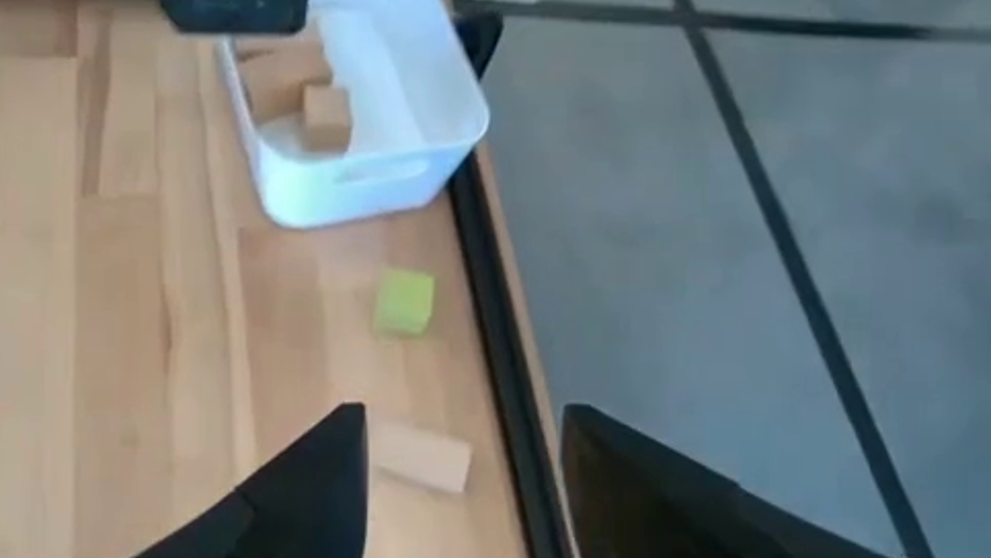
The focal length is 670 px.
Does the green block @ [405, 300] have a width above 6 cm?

no

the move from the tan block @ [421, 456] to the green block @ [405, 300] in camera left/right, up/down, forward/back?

left 1.0 cm, up 9.1 cm, forward 1.5 cm

